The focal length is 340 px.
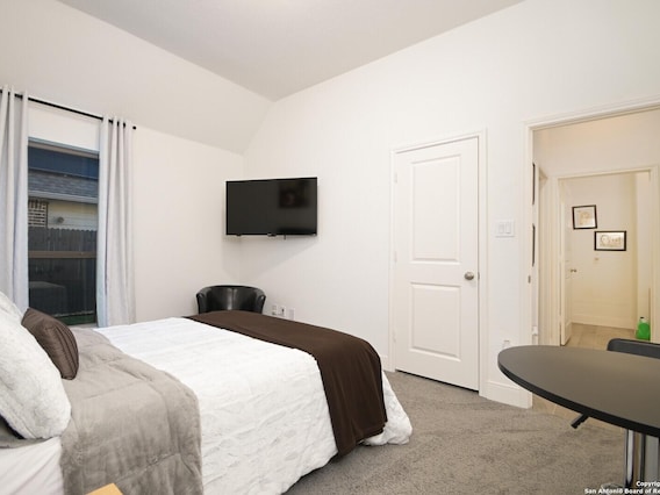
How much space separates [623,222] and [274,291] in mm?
5349

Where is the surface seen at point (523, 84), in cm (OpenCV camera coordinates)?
(145, -123, 266)

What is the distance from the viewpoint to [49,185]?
10.1 feet

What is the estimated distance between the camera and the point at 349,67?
356 centimetres

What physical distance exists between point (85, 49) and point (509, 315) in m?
4.07

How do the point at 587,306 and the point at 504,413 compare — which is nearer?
the point at 504,413

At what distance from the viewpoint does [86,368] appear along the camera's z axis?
1.40 metres

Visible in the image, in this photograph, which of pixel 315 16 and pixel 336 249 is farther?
pixel 336 249

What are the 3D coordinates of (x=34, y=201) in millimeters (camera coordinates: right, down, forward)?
(-2663, -413, 2975)

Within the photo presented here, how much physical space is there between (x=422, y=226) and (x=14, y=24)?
3.58 meters

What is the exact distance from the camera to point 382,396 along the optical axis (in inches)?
77.5

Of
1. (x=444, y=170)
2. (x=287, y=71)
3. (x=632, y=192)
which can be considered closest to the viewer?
(x=444, y=170)

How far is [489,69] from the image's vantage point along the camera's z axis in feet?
9.20

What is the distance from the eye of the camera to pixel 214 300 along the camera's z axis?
12.9 ft

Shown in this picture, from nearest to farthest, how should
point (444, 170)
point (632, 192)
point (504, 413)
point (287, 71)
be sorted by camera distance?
point (504, 413) → point (444, 170) → point (287, 71) → point (632, 192)

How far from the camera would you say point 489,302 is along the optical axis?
9.14ft

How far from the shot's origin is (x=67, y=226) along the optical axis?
3.19 m

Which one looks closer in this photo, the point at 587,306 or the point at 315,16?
the point at 315,16

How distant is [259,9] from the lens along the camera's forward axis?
8.64 ft

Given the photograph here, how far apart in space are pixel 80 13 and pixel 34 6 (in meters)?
0.29

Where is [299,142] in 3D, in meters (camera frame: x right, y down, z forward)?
(-0.37, -1.25, 4.08)

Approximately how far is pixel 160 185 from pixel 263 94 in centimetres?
164

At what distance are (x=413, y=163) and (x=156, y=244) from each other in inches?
113
